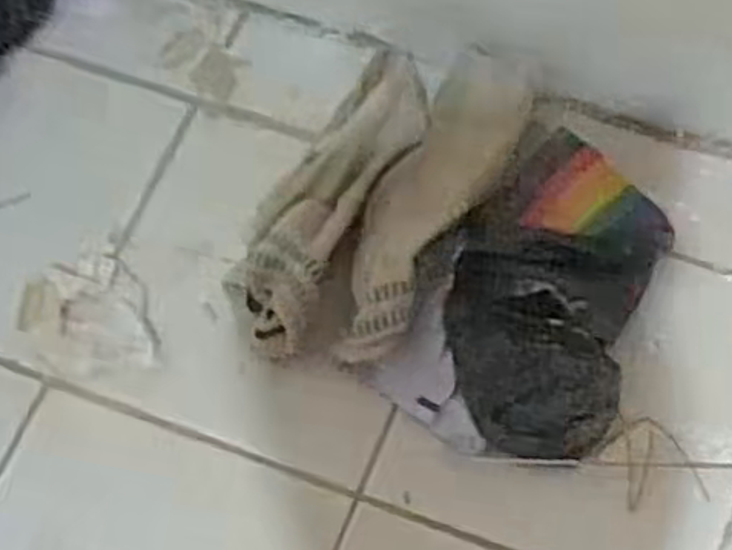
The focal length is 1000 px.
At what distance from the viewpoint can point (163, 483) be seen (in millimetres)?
586

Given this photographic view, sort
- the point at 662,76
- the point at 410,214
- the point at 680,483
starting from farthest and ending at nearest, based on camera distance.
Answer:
the point at 662,76
the point at 410,214
the point at 680,483

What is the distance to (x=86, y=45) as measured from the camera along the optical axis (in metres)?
0.70

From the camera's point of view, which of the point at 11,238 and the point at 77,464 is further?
the point at 11,238

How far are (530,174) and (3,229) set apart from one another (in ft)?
1.10

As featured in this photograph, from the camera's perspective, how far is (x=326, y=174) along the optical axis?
0.62 m

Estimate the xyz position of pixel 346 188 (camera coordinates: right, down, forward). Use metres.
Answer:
(-0.010, -0.050, 0.608)

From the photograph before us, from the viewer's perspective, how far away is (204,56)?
681mm

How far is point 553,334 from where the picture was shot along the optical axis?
0.55 m

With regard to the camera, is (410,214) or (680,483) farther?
(410,214)

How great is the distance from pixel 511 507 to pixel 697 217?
8.34 inches

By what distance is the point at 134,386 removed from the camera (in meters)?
0.60

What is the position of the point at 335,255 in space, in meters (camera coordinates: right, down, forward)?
(-0.016, -0.010, 0.580)

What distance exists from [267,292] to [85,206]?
168mm

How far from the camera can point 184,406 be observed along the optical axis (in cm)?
59.9

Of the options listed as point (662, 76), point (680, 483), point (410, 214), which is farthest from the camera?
point (662, 76)

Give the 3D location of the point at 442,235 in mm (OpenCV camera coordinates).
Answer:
(43, -21, 555)

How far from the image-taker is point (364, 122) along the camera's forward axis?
0.63 metres

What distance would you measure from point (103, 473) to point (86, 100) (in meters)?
0.25

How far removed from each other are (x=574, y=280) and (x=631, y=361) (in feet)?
0.18

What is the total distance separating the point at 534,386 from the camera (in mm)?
551

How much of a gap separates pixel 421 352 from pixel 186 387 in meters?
0.14

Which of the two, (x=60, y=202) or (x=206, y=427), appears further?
(x=60, y=202)
